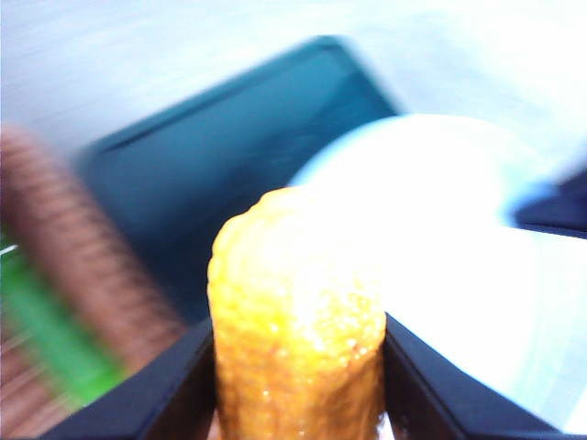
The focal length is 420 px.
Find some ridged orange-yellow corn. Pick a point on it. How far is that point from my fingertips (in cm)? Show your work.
Where the fingertips would meet: at (303, 320), depth: about 12.3 cm
Ridged orange-yellow corn: at (298, 316), depth: about 8.0 cm
Forward = object depth - fingertip depth = 8.0 - 12.3 = -4.3 cm
Right of the fingertips: about -0.1 cm
Down from the fingertips: about -1.1 cm
Straight-line distance = sqrt(forward^2 + right^2 + down^2) = sqrt((-4.3)^2 + (-0.1)^2 + (-1.1)^2) = 4.4 cm
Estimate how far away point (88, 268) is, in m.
0.237
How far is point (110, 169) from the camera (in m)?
0.306
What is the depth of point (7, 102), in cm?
30.1
